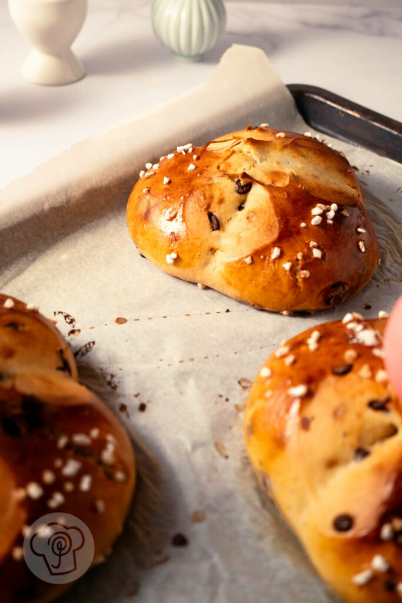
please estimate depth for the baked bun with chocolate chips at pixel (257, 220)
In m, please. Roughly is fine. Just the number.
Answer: 0.40
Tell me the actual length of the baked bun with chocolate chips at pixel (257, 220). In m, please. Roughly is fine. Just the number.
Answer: 0.11
